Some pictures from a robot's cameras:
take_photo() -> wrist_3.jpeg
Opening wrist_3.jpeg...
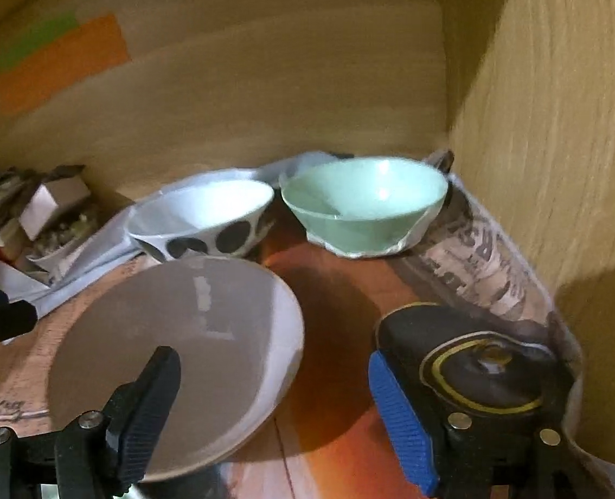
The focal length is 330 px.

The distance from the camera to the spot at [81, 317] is 18.5 cm.
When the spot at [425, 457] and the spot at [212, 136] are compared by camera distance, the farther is the spot at [212, 136].
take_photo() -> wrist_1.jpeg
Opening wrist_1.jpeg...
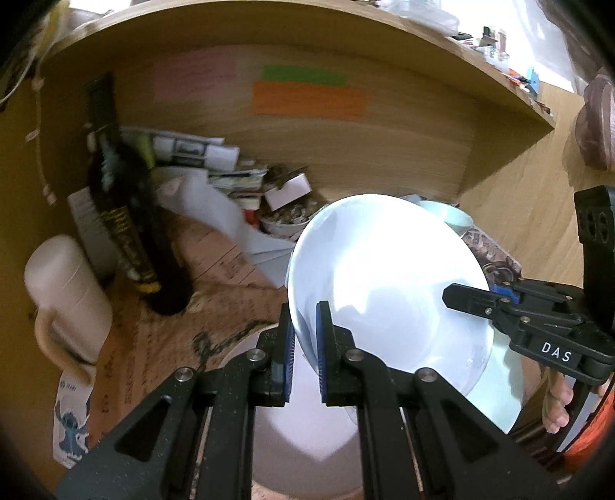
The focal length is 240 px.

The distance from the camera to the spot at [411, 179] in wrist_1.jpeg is 49.8 cm.
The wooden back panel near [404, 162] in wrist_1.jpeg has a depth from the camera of 46.5 cm.
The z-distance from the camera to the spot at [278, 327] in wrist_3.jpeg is 18.5 cm.
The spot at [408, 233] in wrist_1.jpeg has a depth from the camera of 17.3 cm.
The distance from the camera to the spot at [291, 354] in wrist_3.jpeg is 15.4 cm.
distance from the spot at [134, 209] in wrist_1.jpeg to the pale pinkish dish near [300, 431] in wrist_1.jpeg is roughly 25.9 cm
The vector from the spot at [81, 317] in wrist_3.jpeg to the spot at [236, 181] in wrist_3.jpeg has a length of 21.8 cm.
